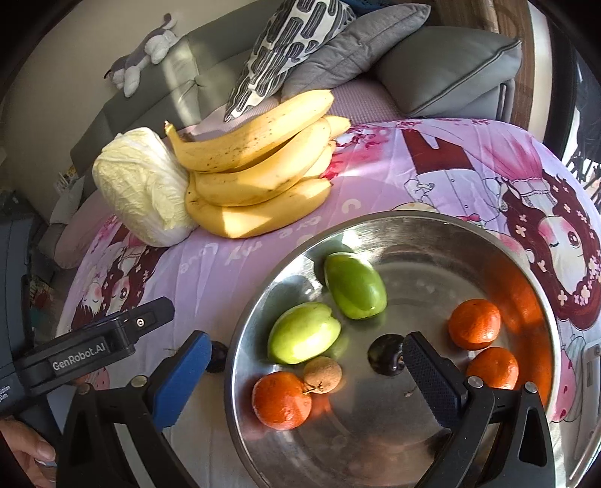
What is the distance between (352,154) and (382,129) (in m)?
0.08

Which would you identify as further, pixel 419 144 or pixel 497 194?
pixel 419 144

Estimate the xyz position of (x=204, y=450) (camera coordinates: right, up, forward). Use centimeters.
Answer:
(-8.6, -15.9, 13.6)

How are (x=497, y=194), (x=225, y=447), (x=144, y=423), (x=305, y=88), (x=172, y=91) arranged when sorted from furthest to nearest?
1. (x=172, y=91)
2. (x=305, y=88)
3. (x=497, y=194)
4. (x=225, y=447)
5. (x=144, y=423)

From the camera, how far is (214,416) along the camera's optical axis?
0.15 m

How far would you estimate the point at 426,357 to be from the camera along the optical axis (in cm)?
8.0

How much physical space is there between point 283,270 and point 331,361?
7.5 centimetres

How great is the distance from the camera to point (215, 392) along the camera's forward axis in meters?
0.17

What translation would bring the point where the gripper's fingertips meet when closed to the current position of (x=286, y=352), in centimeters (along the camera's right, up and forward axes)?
(-1.3, -2.1, 1.4)

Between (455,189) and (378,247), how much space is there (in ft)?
0.40

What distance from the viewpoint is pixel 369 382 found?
14.1 centimetres

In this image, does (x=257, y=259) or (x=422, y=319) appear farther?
(x=257, y=259)

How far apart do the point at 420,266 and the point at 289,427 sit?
15.3 centimetres

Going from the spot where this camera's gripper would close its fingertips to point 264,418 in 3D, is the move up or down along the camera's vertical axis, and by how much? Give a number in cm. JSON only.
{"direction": "down", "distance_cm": 5.9}

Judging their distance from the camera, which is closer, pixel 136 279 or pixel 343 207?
pixel 343 207

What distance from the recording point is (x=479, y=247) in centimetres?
13.7

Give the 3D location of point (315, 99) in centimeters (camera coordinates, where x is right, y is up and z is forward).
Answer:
(1.0, 16.3, 18.5)

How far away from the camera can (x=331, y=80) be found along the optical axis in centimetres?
37.8

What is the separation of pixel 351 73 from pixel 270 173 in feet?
1.28

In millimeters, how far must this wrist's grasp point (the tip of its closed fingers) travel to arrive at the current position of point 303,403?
50

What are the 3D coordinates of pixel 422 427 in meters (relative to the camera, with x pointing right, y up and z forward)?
(0.079, -0.109, 0.112)

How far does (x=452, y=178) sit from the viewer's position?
206mm

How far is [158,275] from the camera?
26.9 centimetres

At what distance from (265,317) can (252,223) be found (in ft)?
0.37

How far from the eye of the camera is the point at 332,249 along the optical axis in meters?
0.18

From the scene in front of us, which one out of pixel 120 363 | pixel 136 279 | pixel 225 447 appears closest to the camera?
pixel 225 447

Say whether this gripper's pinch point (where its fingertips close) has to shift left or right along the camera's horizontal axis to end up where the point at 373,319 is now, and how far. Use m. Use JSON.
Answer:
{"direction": "right", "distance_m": 0.050}
